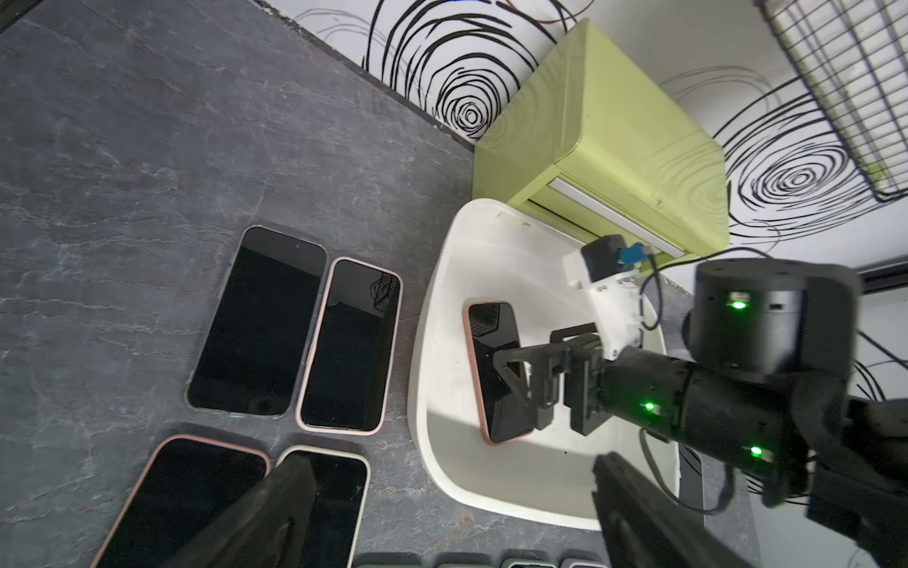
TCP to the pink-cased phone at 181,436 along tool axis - 3.7 in
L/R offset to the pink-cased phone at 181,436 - left 7.5 in
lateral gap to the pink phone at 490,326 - right 1.9 in
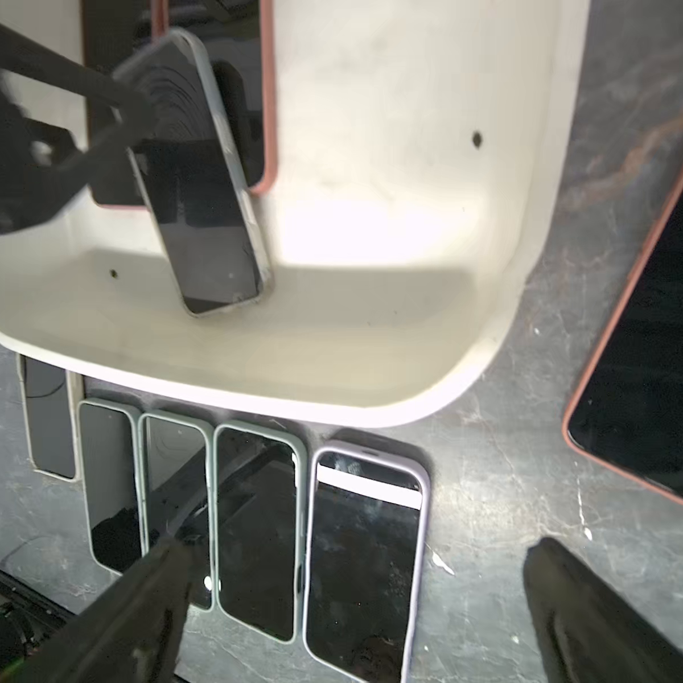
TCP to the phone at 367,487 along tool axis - 4.6 in
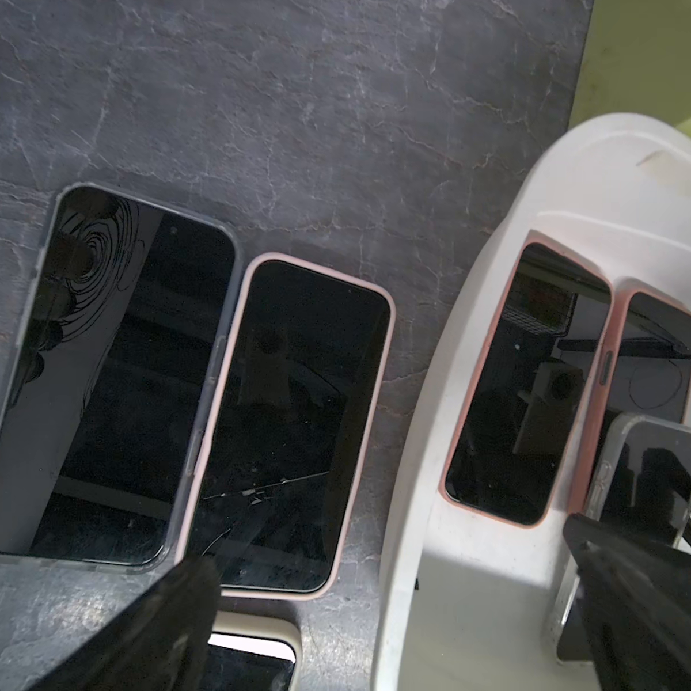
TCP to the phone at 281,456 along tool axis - 3.3 in
